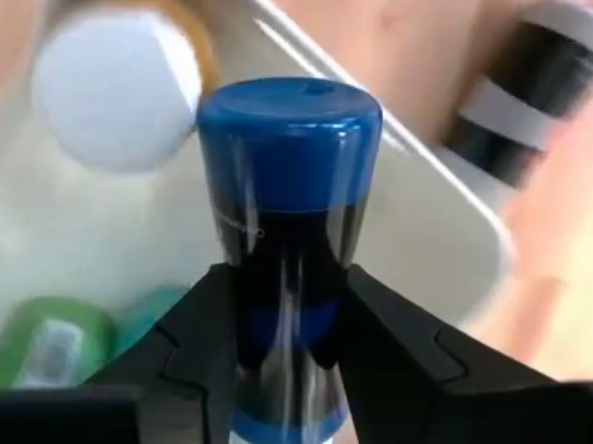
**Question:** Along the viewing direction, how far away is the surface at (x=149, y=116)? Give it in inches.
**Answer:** 3.3in

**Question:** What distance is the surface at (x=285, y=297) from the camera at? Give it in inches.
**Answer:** 3.5in

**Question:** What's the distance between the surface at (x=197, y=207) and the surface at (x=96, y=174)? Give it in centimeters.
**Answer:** 4.1cm

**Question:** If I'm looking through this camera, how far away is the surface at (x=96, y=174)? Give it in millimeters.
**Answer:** 181mm

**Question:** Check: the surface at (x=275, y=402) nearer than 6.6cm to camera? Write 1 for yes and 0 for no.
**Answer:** 0

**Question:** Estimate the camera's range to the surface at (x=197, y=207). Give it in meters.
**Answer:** 0.197m

